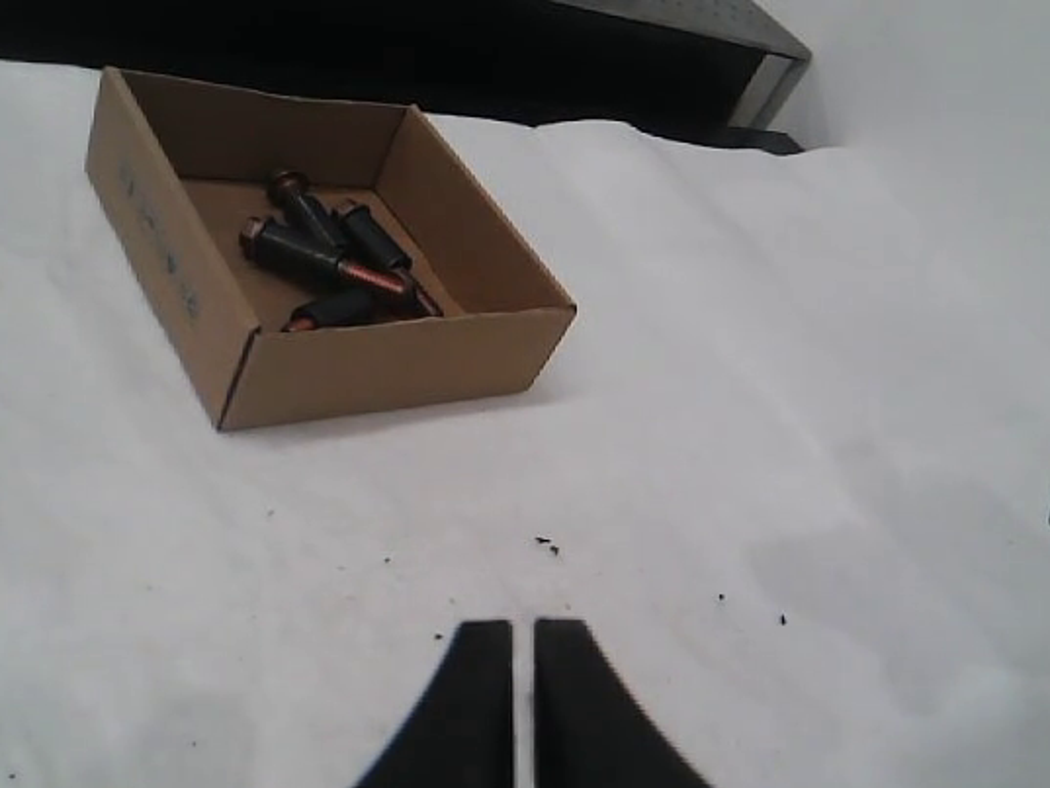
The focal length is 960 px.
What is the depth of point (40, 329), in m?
0.339
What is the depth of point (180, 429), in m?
0.335
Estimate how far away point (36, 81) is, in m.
0.435
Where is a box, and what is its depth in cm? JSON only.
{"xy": [202, 288], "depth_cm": 33.4}
